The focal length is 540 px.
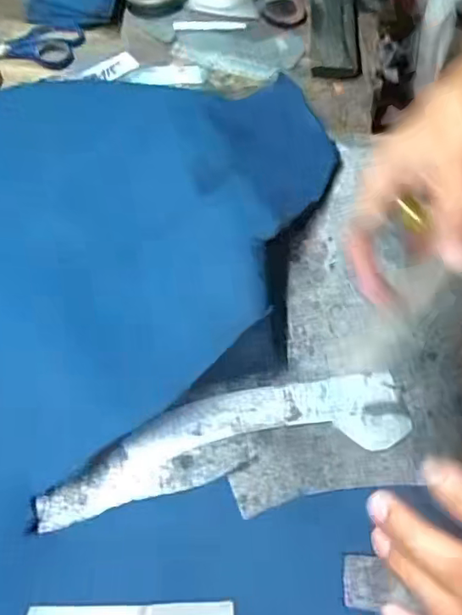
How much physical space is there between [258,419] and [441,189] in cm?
21.4

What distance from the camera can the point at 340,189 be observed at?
493mm

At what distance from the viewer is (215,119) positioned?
524 mm

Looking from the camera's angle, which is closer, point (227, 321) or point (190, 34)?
point (227, 321)

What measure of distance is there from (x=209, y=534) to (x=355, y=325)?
0.193 metres

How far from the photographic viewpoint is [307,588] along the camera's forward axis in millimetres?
369

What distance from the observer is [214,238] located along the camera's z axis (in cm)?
50.3

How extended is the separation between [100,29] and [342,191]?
0.388 metres

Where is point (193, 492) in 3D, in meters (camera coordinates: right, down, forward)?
(-0.027, 0.133, 0.398)

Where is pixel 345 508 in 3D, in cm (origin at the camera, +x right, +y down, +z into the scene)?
(8.0, 14.0, 38.6)

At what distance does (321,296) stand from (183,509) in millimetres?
200

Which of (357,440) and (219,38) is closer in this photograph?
(357,440)

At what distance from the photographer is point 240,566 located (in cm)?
37.6

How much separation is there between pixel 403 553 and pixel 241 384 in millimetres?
198

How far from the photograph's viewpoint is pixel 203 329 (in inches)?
20.50

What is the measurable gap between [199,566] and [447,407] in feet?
0.691

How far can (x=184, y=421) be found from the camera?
42.0cm

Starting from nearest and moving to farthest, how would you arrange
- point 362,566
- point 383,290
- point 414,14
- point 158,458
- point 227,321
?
point 383,290 → point 362,566 → point 158,458 → point 227,321 → point 414,14

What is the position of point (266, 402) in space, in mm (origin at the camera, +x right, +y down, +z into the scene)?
(27, 73, 421)

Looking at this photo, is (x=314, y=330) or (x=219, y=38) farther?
(x=219, y=38)

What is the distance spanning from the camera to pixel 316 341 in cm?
44.1

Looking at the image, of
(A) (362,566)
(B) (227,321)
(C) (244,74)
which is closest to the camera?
(A) (362,566)

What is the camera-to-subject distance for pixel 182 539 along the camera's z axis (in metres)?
0.383
